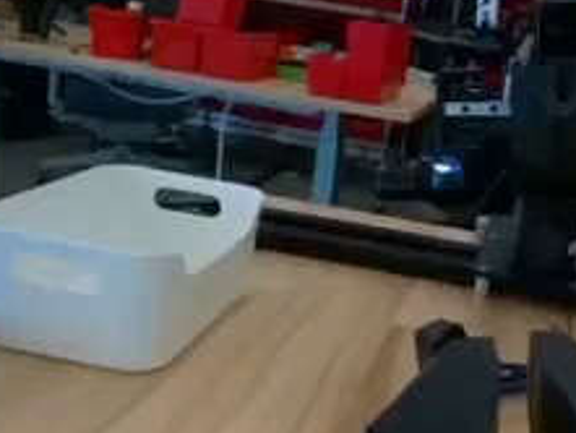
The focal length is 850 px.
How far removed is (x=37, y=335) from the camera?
1.876 feet

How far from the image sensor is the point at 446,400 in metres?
0.080

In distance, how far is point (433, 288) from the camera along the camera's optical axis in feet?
2.442

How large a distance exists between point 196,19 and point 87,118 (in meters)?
1.812

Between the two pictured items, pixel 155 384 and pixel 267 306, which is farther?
pixel 267 306

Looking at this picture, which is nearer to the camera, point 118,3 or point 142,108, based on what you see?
point 118,3

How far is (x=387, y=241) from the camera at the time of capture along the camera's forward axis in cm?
82.5

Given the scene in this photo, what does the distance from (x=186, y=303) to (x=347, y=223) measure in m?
0.313

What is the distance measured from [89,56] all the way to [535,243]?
2013 mm

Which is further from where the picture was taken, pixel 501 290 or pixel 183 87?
pixel 183 87

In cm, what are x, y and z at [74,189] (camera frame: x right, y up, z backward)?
(-15.5, 2.0, -67.3)

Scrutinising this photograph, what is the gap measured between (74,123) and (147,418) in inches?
149.14

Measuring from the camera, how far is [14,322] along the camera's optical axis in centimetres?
57.5

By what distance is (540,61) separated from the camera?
58.8 cm

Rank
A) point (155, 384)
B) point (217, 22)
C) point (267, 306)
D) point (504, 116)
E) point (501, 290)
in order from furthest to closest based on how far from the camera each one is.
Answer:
point (217, 22), point (501, 290), point (267, 306), point (504, 116), point (155, 384)

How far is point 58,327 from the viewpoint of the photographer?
0.565 metres

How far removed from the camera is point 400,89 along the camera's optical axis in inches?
92.43

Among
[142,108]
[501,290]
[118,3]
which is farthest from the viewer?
[142,108]

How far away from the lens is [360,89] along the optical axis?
7.280 ft

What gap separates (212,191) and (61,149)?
4.009m

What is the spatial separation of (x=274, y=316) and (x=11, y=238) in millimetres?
199

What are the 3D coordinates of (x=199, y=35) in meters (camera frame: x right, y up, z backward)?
(-0.227, 0.488, -2.369)

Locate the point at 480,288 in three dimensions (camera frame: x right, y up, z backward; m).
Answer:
(0.173, -0.064, -0.740)
